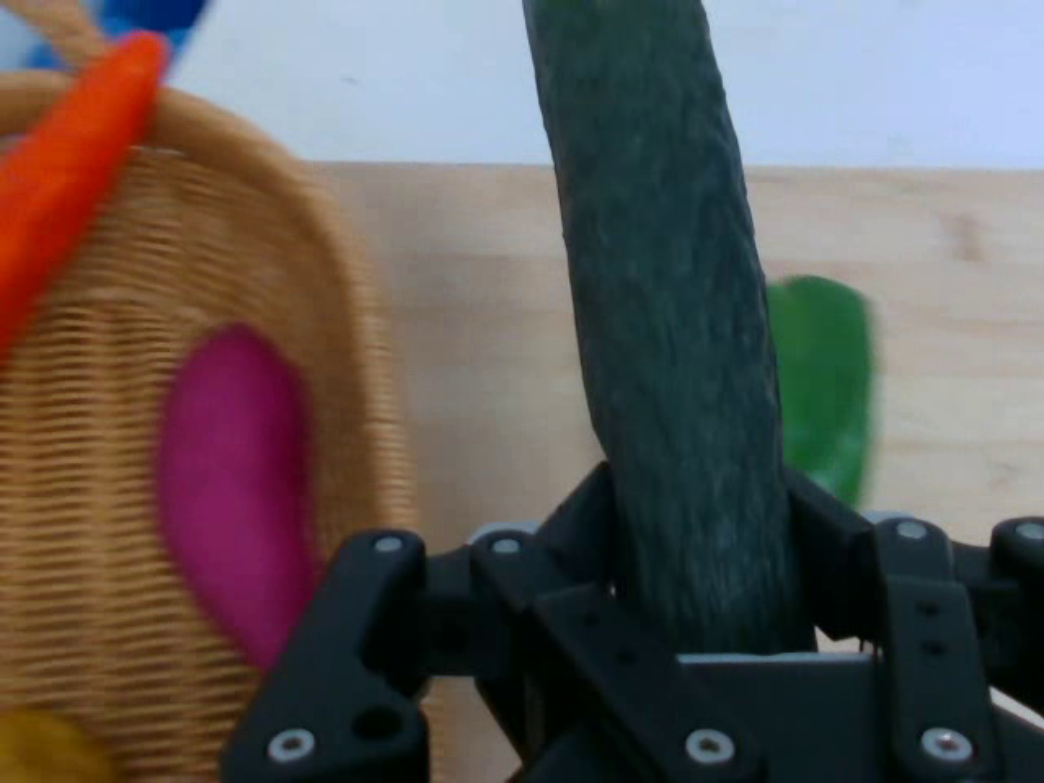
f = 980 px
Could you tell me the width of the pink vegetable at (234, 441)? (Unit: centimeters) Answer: I'd put it at 4.4 centimeters.
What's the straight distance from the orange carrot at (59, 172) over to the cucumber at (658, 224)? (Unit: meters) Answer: Around 0.230 meters, point to point.
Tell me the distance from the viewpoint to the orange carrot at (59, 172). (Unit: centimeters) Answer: It's 31.4 centimeters away.
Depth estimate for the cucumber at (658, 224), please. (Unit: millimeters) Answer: Somewhere near 162 millimeters.
